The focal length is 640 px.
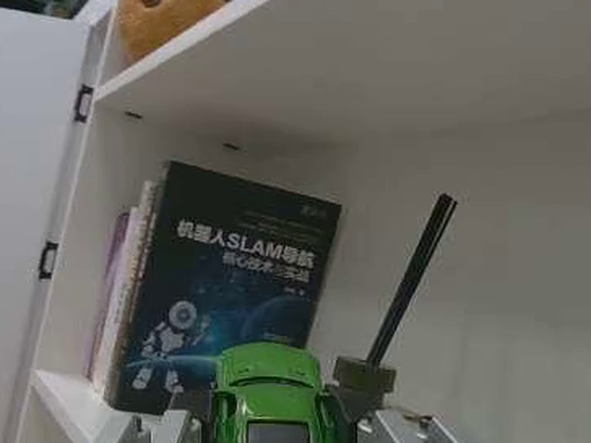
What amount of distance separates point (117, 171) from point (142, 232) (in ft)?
0.49

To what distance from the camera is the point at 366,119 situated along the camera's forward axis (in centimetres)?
60.2

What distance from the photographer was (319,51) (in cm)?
46.4

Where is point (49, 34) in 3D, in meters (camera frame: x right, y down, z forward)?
(-0.824, -0.626, 2.106)

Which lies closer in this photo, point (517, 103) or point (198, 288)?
point (517, 103)

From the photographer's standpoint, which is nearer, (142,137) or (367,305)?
(367,305)

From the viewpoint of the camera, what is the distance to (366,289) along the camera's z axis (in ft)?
2.07

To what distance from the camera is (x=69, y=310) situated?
2.455 ft

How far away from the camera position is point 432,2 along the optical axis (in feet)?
1.20

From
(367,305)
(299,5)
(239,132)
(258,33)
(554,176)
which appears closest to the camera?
(299,5)

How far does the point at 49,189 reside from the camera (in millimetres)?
2079

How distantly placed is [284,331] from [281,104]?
240 millimetres

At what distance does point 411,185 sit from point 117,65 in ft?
1.30

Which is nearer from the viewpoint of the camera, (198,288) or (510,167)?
(510,167)

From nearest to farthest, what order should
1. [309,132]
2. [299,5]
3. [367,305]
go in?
[299,5] < [367,305] < [309,132]

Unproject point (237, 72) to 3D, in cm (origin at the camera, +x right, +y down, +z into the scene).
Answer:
(-4.9, -12.5, 54.4)

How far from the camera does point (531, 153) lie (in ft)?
1.66

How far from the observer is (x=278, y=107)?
2.047 feet

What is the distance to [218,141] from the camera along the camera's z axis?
84.1 centimetres

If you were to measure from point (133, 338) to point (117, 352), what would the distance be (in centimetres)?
3.4

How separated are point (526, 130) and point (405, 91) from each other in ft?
0.33

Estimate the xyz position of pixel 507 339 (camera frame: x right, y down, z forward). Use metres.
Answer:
(0.158, 0.089, 0.485)

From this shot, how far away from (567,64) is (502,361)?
0.21 metres
